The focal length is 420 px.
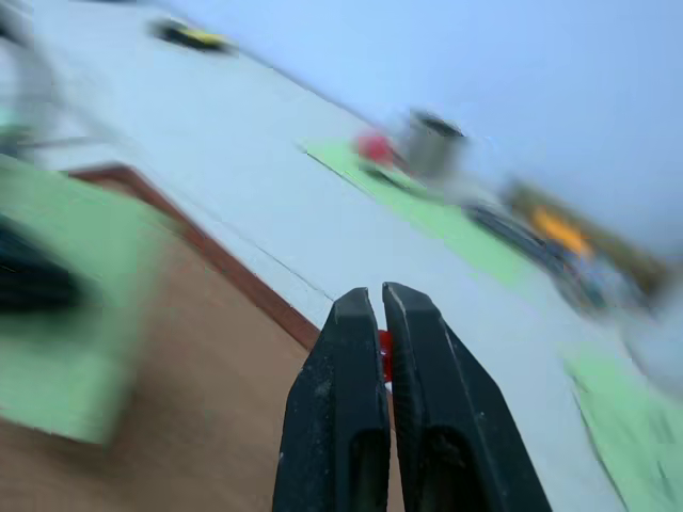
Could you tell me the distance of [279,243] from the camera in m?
0.357

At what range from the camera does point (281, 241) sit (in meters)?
0.361

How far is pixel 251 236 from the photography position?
0.352 m

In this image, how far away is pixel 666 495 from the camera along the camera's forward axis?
0.906ft

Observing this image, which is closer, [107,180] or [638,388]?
[107,180]

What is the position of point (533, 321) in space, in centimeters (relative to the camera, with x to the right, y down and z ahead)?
(18.7, 6.2, 39.9)

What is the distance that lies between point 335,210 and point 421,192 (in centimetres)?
16.5

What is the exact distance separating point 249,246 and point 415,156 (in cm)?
30.8

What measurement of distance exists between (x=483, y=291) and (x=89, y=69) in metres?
0.531

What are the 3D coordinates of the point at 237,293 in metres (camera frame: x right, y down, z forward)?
(-0.067, 0.025, 0.281)

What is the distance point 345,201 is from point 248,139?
0.148 meters

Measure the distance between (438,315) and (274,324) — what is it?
0.203 metres

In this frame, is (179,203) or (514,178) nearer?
(179,203)

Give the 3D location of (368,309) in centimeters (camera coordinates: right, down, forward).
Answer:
(0.6, 1.0, 8.0)

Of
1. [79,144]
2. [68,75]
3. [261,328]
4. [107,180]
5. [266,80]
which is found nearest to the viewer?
[261,328]

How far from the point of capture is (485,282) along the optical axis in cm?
42.5

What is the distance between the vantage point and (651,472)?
0.947 ft

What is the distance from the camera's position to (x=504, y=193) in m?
0.652

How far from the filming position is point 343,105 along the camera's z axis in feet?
2.486

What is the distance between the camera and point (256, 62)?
806 millimetres

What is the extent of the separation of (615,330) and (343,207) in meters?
0.312

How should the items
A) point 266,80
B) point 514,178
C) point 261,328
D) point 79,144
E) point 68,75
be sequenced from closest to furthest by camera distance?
point 261,328
point 79,144
point 68,75
point 514,178
point 266,80

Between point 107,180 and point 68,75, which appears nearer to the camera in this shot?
point 107,180
